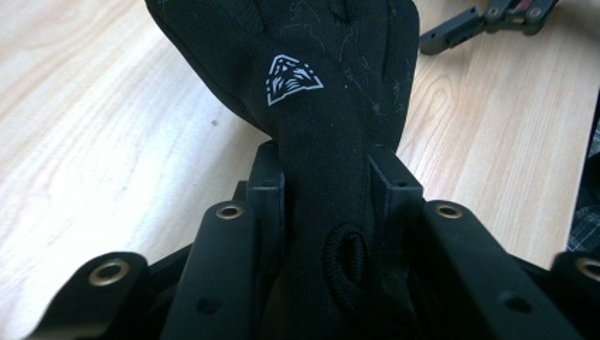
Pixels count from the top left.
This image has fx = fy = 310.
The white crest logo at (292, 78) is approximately 1.5cm in width.
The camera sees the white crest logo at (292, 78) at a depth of 9.7cm.
